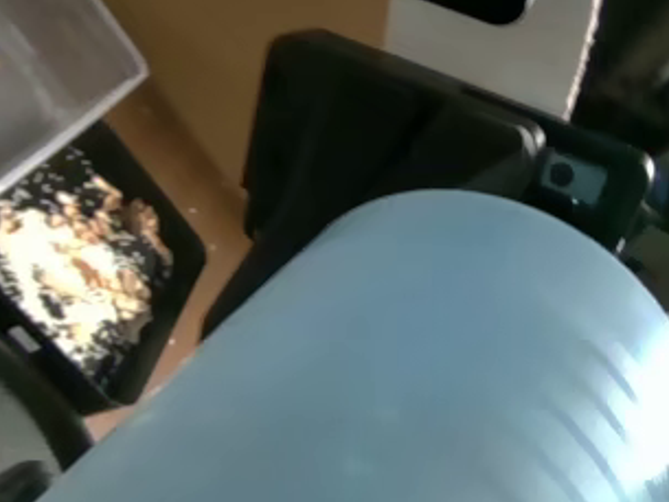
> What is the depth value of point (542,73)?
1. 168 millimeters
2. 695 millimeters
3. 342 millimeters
1
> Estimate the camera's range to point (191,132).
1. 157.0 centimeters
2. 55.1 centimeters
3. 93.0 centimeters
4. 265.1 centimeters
3
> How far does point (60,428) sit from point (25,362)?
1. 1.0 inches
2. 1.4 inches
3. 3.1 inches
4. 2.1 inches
4
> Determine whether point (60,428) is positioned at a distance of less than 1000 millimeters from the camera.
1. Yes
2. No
1
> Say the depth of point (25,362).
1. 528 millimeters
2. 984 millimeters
1
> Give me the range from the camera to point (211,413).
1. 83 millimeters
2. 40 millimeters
1
